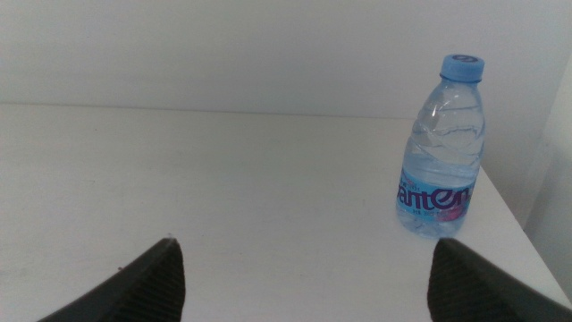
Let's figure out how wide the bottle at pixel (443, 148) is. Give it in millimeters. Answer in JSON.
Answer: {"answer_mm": 63}
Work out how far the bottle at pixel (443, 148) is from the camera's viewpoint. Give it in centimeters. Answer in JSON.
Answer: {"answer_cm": 34.7}
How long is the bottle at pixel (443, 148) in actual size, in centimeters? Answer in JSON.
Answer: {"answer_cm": 16.5}
